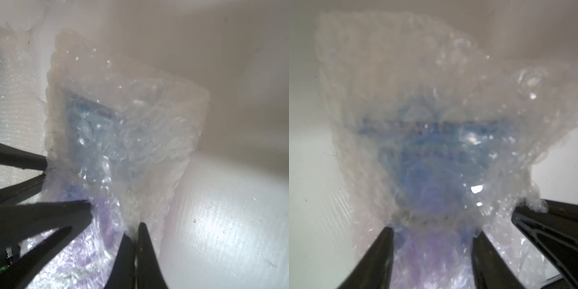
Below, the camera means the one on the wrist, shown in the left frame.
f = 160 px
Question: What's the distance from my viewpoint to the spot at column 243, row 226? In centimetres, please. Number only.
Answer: 13.5

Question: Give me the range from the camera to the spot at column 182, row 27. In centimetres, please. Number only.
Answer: 14.2

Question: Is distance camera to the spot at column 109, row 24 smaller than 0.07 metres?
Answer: no

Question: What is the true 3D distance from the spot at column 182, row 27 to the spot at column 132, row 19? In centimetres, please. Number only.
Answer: 5.6

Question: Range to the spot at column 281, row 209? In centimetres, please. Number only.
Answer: 12.3

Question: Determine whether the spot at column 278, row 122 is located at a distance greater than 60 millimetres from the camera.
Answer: yes

